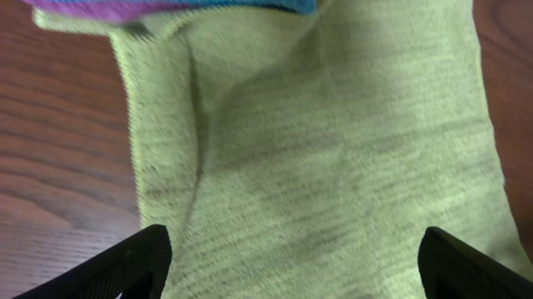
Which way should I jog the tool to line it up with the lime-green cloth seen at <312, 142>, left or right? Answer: right
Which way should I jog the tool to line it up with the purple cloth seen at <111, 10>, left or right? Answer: left
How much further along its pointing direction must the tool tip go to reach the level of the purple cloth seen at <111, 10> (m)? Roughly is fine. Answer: approx. 0.10 metres
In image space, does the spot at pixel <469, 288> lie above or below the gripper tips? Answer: below
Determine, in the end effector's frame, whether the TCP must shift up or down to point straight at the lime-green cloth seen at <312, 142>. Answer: down
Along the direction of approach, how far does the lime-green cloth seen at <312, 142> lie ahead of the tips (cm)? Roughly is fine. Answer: approx. 12 centimetres
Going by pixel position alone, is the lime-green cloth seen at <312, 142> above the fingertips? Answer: yes
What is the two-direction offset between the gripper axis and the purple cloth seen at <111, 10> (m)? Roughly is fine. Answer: 0.10 metres left and 0.06 metres up
